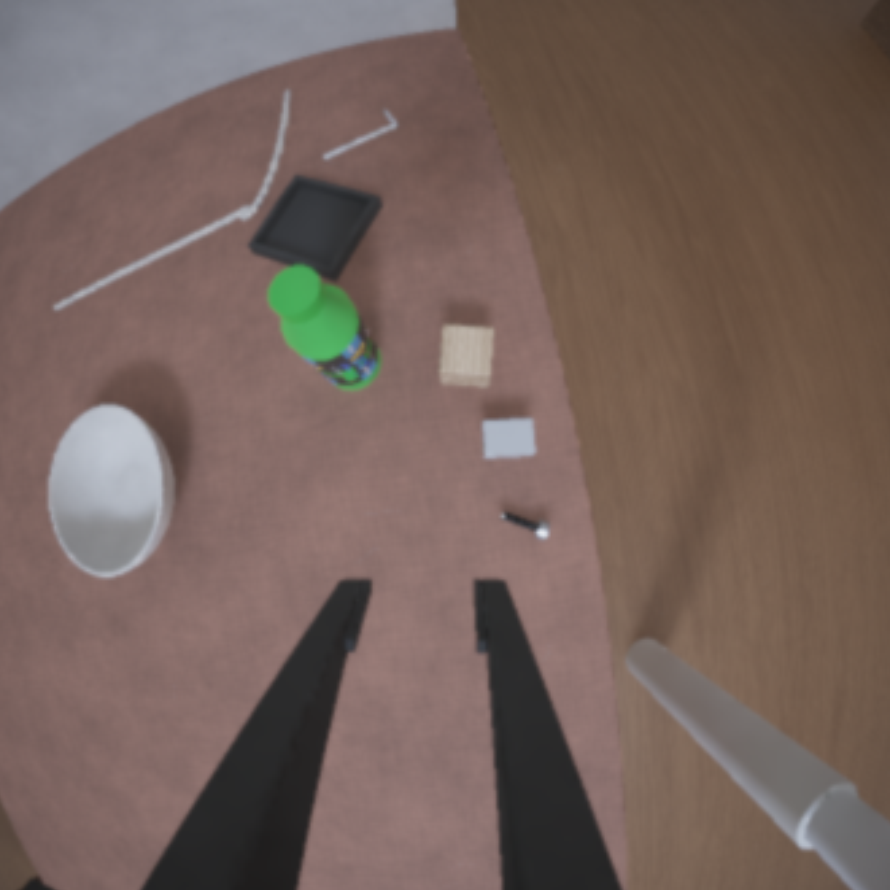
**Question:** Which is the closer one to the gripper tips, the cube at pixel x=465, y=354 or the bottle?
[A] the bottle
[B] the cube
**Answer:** A

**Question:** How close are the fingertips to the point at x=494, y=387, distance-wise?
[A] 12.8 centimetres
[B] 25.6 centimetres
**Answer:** B

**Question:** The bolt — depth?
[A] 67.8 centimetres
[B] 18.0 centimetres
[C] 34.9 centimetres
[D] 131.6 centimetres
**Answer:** C

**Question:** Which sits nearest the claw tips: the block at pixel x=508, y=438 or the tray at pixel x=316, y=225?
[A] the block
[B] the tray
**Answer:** A

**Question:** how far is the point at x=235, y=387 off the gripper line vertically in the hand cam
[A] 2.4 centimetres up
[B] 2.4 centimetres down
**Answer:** A

